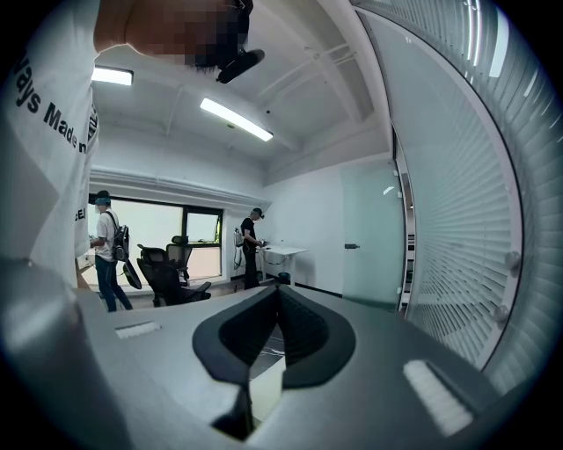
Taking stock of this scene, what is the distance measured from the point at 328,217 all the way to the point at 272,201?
1.568 meters

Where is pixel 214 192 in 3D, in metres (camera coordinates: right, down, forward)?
(-1.263, -0.581, 2.410)

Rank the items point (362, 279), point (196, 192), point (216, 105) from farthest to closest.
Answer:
point (196, 192)
point (362, 279)
point (216, 105)

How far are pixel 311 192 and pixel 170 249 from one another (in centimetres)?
284.6

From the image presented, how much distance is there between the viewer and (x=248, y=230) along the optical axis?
2.409 meters

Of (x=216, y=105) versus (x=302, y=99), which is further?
(x=302, y=99)

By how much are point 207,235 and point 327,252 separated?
268.1 centimetres

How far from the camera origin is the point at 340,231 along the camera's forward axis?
2.097 meters

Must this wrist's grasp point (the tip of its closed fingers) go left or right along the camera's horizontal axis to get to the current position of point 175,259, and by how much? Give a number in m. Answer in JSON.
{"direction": "left", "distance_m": 1.752}

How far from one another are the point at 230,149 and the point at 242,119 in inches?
60.93

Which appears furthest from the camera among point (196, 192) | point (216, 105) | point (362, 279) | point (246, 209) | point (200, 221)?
point (246, 209)

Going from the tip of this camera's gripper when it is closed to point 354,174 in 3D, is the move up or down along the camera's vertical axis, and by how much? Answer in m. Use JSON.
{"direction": "up", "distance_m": 0.826}

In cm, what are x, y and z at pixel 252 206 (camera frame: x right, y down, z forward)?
(-73.7, -40.5, 353.7)

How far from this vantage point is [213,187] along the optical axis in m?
2.257

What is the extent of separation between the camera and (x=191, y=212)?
2.631 meters

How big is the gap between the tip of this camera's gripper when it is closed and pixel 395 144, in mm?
2172

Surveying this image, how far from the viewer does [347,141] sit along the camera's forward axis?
2.137 metres

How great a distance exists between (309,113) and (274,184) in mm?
1801

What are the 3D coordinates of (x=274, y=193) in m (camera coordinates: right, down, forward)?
(-0.114, -0.714, 3.328)

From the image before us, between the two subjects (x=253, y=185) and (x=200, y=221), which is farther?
(x=253, y=185)

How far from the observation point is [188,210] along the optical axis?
2.588 meters

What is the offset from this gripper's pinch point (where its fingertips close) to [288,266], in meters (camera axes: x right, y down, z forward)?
(0.217, 0.934, 2.741)

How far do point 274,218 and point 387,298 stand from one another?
2725 mm

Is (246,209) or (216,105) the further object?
(246,209)

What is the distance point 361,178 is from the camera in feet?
6.100

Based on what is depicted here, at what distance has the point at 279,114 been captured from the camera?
209.2 centimetres

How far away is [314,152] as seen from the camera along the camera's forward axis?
8.622 ft
